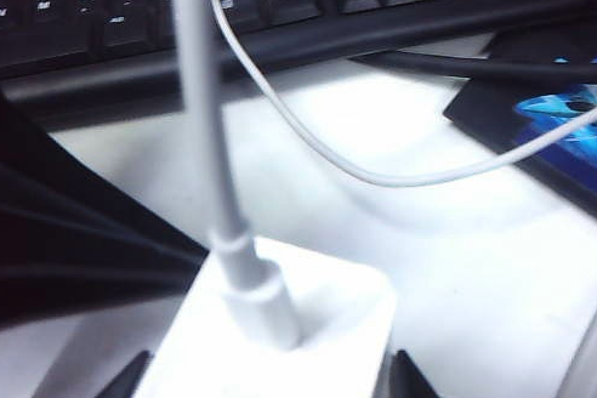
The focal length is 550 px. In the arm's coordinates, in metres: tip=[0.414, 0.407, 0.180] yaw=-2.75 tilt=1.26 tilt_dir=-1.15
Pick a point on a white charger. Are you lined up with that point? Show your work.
White charger: pixel (283, 371)
Going straight down, the gripper lands at: (273, 364)
Error right in the image ≈ 0.003 m
Error up in the image ≈ -0.005 m
Image right, in the arm's axes = (cos(yaw), sin(yaw)) = (cos(-2.75), sin(-2.75)) = (-0.924, -0.382)
Image up, in the arm's axes = (-sin(yaw), cos(yaw)) = (0.382, -0.924)
Move = error right × image right + error up × image up = 0.003 × (-0.924, -0.382) + (-0.005) × (0.382, -0.924) = (-0.005, 0.003) m
Target = tip + move = (0.414, 0.407) + (-0.005, 0.003) = (0.409, 0.410) m
Length of the move = √((-0.005)² + 0.003²) = 0.006 m
Lined up (within 0.02 m)? 0.006 < 0.02, so yes
